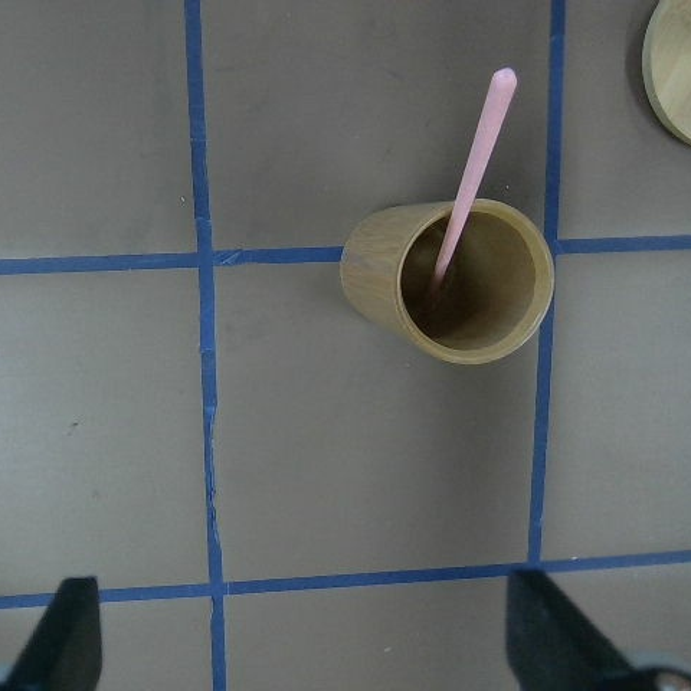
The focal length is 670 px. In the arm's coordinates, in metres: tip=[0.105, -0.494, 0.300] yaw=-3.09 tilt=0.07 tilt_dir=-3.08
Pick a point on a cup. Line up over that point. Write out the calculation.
Cup: pixel (494, 298)
Going straight down, the gripper lands at: (237, 381)
Gap right in the picture ≈ 0.145 m
Gap up in the picture ≈ 0.057 m
Picture right, in the arm's axes = (cos(yaw), sin(yaw)) = (cos(-3.09), sin(-3.09)) = (-0.999, -0.052)
Picture up, in the arm's axes = (-sin(yaw), cos(yaw)) = (0.052, -0.999)
Move = gap right * picture right + gap up * picture up = 0.145 * (-0.999, -0.052) + 0.057 * (0.052, -0.999) = (-0.142, -0.064) m
Goal = tip + move = (0.105, -0.494) + (-0.142, -0.064) = (-0.037, -0.558) m
Distance to move = sqrt((-0.142)^2 + (-0.064)^2) = 0.156 m
Lined up already (within 0.02 m)? 0.156 >= 0.02, so no
